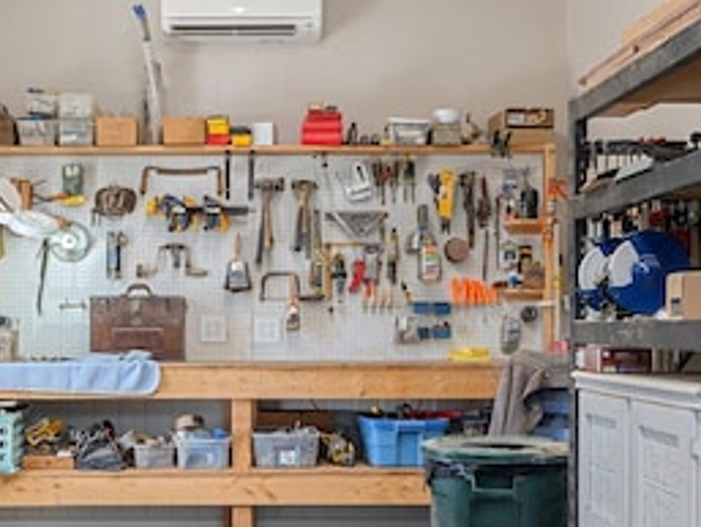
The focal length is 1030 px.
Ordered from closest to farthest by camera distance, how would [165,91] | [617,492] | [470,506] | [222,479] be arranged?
[617,492] → [470,506] → [222,479] → [165,91]

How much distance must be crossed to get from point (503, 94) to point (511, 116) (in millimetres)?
455

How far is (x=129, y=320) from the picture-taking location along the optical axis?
527 cm

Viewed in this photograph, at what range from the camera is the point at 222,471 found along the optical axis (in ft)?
15.6

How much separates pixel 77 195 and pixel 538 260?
244cm

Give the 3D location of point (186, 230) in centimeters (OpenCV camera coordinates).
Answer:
(-87, -17, 543)

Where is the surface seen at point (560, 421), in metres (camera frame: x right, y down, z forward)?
(0.90, 0.70, 4.59)

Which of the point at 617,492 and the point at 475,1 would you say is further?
the point at 475,1

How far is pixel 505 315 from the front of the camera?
220 inches

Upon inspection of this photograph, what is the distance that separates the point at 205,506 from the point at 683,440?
9.94 feet

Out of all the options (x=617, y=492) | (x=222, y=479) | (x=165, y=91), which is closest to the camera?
(x=617, y=492)

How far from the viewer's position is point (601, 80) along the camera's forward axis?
3.39m

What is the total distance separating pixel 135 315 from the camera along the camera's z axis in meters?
5.28

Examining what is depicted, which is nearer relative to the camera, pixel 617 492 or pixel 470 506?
pixel 617 492

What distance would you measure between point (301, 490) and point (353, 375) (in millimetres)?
591

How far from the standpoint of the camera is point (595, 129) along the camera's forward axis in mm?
5017

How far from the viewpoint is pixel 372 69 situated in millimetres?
5732

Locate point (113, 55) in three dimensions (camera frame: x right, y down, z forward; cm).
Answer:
(-129, -111, 556)

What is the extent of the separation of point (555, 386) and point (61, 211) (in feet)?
8.69

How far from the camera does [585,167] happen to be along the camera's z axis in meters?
3.49

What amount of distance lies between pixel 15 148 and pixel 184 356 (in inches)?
54.2

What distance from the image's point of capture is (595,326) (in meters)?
3.16
